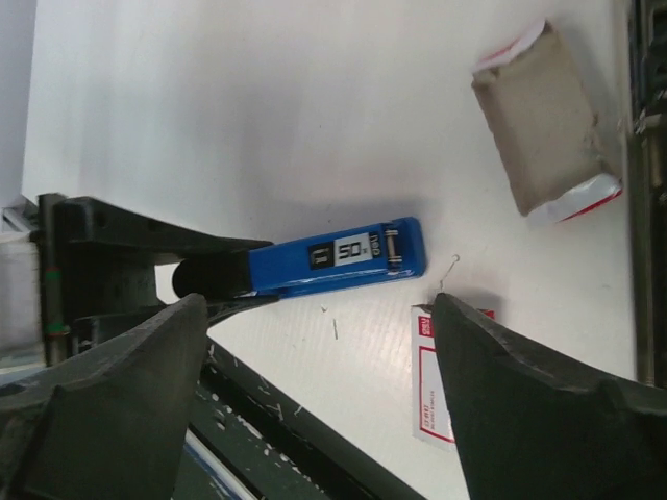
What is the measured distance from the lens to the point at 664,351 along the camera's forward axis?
6.00 inches

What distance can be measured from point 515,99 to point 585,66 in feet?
0.10

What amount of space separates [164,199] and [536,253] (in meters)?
0.31

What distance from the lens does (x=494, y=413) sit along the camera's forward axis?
9.9cm

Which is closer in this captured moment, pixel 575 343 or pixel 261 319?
pixel 575 343

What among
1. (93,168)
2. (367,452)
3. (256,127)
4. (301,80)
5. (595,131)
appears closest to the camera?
(595,131)

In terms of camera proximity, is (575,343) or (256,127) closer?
(575,343)

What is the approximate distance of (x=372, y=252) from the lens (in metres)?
0.22

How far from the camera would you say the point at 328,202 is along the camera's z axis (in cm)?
27.6

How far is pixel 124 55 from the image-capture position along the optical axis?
0.44m

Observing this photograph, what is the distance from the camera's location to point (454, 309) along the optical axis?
0.13m

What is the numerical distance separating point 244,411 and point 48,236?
19.5 cm

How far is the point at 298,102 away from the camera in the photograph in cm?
29.0

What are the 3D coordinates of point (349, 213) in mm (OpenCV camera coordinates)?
(9, -22, 266)

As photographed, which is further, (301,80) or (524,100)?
(301,80)

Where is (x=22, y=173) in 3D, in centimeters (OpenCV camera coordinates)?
(-49.0, -12.1, 68.9)

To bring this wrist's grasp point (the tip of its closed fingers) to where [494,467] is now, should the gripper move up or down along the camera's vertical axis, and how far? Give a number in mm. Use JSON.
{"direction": "down", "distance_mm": 31}

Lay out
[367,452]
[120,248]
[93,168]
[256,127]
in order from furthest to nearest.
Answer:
[93,168], [256,127], [367,452], [120,248]

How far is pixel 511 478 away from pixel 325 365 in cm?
19.5

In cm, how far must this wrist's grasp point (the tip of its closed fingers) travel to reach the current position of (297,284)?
8.9

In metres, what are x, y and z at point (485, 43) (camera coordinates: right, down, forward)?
(0.072, -0.098, 0.213)

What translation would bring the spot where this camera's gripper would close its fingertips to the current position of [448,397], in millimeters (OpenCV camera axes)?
(39, 27, -15)

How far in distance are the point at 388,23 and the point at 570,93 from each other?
0.354 feet

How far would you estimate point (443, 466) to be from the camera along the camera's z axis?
9.09 inches

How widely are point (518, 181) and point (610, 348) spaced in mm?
79

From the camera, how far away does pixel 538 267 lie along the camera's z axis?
200 millimetres

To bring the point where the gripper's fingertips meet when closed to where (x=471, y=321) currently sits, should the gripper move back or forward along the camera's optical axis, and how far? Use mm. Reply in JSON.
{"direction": "back", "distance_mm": 34}
